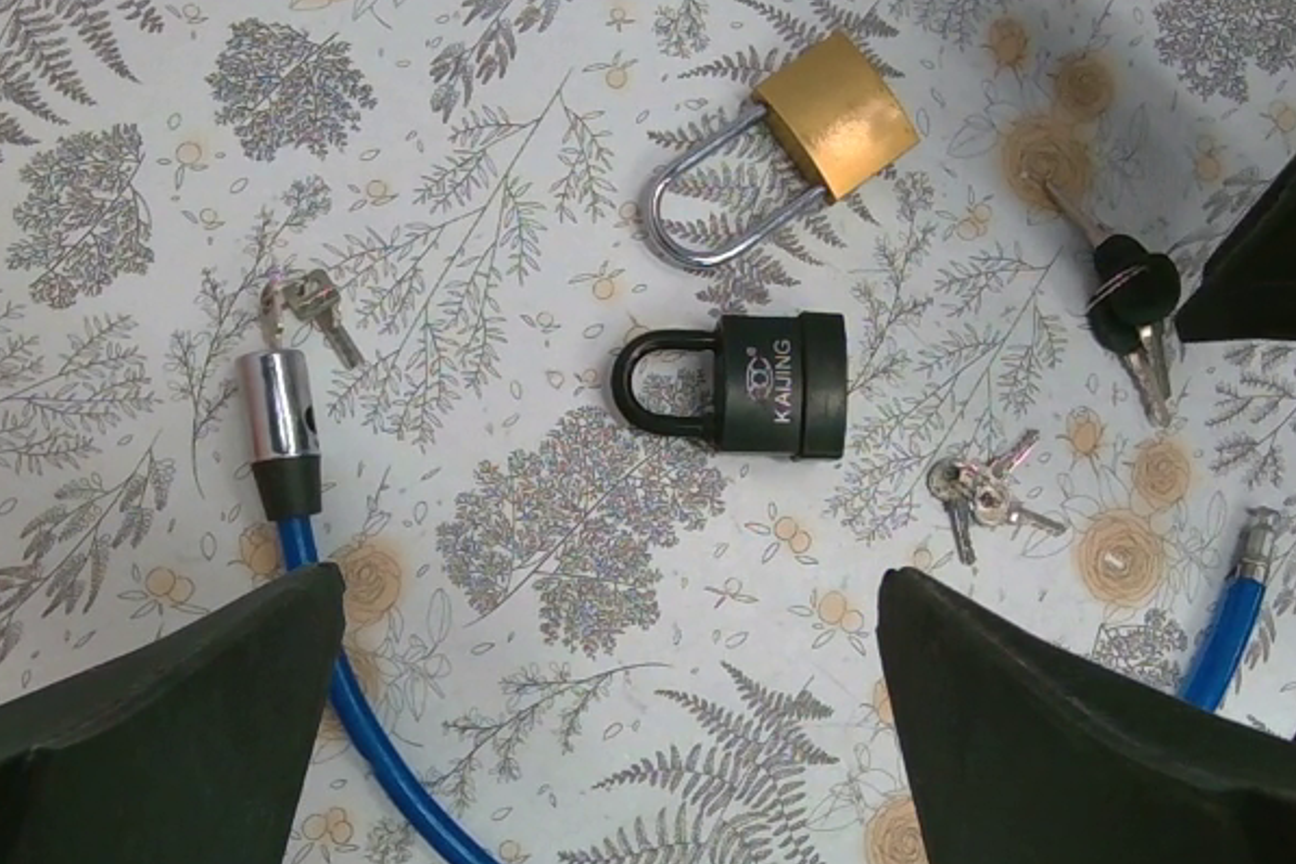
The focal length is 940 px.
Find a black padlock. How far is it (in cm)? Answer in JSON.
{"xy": [782, 354], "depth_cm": 35.2}
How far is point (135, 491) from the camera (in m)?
0.345
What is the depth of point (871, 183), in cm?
39.1
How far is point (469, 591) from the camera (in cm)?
35.7
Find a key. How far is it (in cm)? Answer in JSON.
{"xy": [315, 291], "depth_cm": 35.8}
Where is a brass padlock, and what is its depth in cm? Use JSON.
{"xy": [826, 105], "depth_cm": 37.3}
